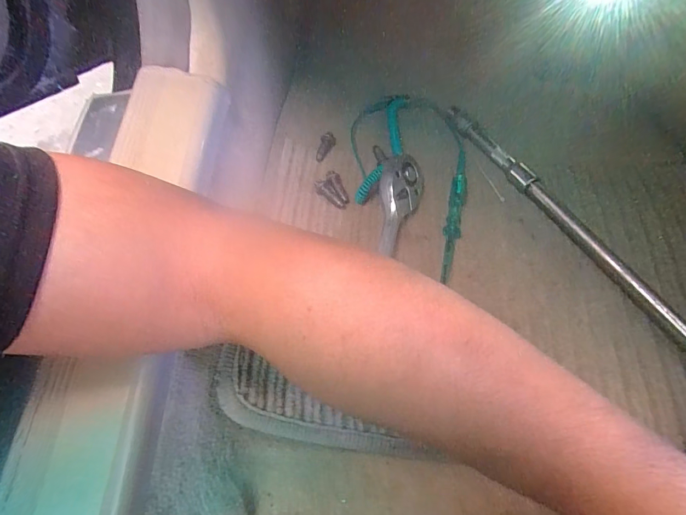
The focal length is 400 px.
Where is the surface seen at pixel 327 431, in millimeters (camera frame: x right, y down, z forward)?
(-12, 129, 292)

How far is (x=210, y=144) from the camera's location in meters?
0.34

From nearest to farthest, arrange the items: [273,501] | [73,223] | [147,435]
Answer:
[73,223], [147,435], [273,501]

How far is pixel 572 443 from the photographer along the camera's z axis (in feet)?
0.50

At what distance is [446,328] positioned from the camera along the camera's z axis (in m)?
0.18

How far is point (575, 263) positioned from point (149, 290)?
35.3 cm

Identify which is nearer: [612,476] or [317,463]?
[612,476]

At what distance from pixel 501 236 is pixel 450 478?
0.22m

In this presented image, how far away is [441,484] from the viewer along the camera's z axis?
293 mm

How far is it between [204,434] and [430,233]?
0.832 ft

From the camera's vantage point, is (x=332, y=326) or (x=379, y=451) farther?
(x=379, y=451)

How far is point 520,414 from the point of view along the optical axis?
16.1 centimetres

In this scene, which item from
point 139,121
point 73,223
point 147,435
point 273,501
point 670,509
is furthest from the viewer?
point 139,121

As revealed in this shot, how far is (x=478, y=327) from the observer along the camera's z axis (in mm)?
178

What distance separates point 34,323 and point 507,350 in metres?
0.20

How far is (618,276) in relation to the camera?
1.156ft

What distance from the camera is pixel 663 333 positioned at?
32.8 cm

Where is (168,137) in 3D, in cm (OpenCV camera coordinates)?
(-14.5, -10.0, 32.9)

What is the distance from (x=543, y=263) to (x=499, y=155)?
0.13 meters

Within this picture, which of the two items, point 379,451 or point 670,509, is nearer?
point 670,509

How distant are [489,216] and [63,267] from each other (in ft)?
1.15

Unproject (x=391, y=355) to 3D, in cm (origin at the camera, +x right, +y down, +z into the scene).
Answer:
(2.2, 4.3, 17.6)

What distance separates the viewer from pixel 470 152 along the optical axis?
42.6 centimetres
